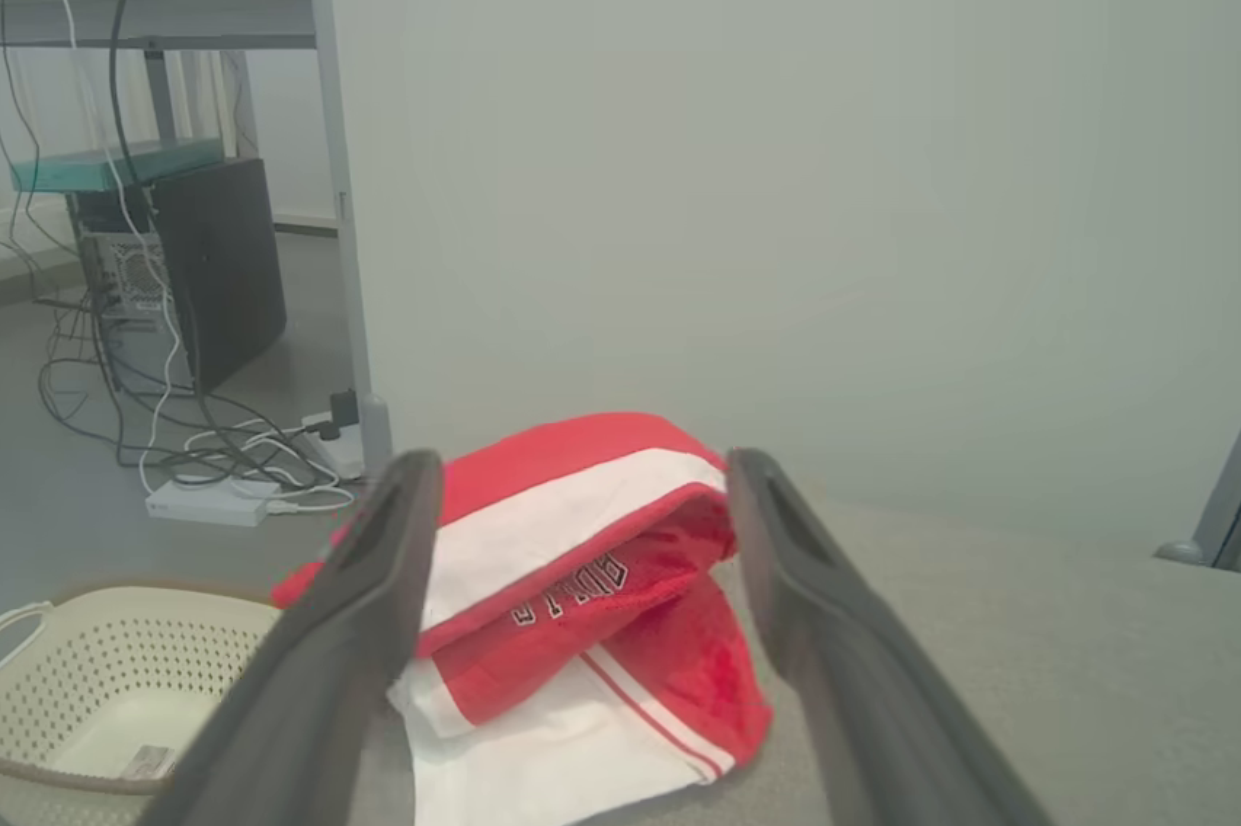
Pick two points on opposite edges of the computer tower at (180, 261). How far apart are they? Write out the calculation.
Physical size ≈ 44.2 cm
Endpoints: (164, 178), (206, 390)
Size in the image = √((206 − 164)² + (390 − 178)²) = 216 px
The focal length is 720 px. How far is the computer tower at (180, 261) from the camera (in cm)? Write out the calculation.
Depth = focal length × physical size ÷ size in the image = 720 × 44.2 ÷ 216 = 147.3 cm
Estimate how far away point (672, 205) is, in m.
0.741
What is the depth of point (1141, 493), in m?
0.701
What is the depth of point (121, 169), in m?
1.150
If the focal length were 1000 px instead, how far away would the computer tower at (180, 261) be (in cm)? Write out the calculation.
Depth = focal length × physical size ÷ size in the image = 1000 × 44.2 ÷ 216 = 204.6 cm
